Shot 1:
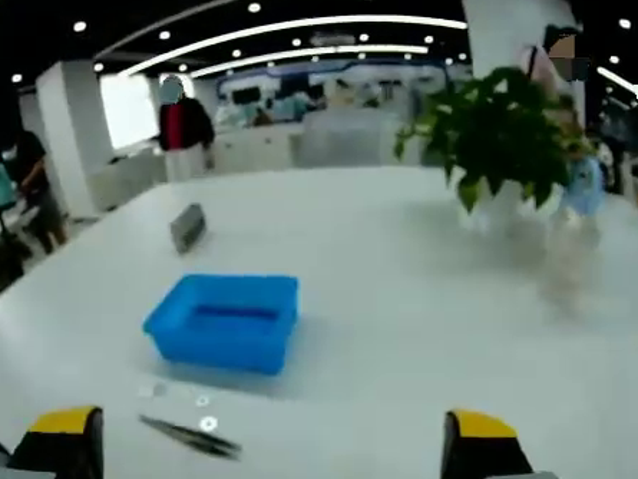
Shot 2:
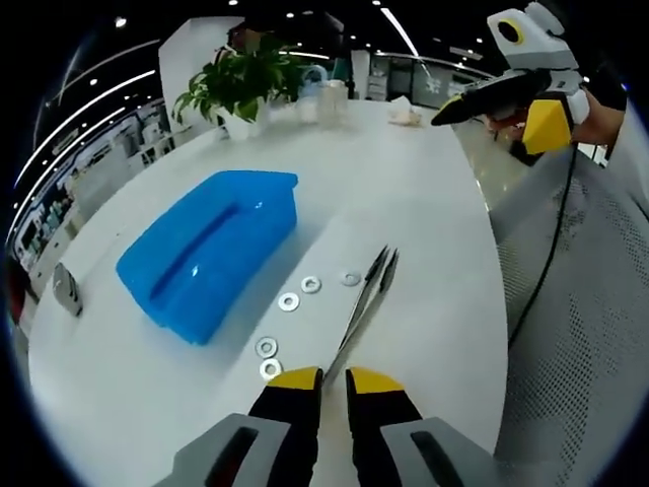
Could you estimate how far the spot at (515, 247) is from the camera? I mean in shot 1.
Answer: 52.0 cm.
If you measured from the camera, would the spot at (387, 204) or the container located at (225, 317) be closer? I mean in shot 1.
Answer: The container located at (225, 317).
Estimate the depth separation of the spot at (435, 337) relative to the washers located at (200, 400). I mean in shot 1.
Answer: 7.2 cm.
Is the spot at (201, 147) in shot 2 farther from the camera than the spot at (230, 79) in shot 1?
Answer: No.
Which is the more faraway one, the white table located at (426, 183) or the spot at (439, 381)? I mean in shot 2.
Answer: The white table located at (426, 183).
